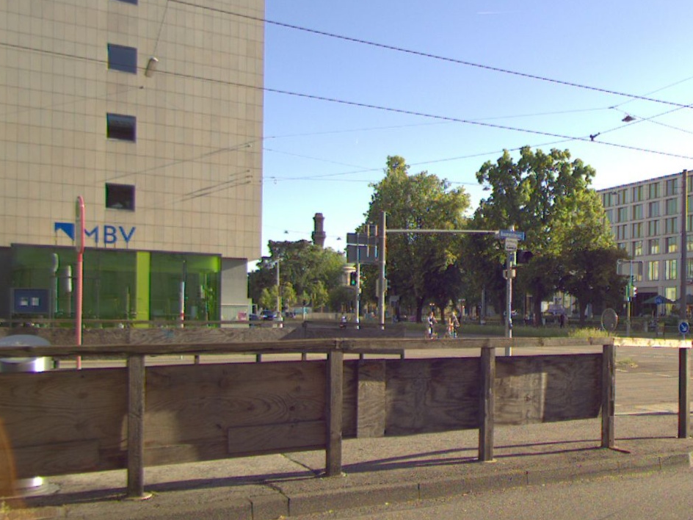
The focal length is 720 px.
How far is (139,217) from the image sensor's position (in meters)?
38.9

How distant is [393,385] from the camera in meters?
6.10

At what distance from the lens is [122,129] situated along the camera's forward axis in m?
44.6

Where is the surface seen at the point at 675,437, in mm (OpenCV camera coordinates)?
(3442, 1787, 7038)

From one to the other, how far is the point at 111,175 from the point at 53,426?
115ft

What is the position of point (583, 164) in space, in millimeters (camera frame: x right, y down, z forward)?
(21997, -8707, 65241)

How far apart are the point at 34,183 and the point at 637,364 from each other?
29995mm

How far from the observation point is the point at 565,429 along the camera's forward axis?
7.63 m

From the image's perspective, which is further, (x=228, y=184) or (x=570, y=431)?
(x=228, y=184)

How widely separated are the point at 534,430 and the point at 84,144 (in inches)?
1362

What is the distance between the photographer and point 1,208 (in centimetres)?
3703

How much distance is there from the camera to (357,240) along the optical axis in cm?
3552

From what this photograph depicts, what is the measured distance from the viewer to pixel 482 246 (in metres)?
69.2

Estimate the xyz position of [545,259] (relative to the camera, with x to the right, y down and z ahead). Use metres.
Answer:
(17.10, -0.11, 60.50)

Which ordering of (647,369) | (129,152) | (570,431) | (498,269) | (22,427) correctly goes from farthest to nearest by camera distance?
1. (498,269)
2. (129,152)
3. (647,369)
4. (570,431)
5. (22,427)

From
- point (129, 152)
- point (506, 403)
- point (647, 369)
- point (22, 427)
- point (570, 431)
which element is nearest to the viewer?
point (22, 427)

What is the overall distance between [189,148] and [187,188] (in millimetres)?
1982

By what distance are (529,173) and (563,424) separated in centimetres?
5830

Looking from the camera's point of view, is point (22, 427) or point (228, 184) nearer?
point (22, 427)

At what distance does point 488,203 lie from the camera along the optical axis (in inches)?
2788

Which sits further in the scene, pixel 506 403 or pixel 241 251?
pixel 241 251

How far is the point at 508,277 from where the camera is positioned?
6990cm

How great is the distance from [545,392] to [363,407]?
1828 mm
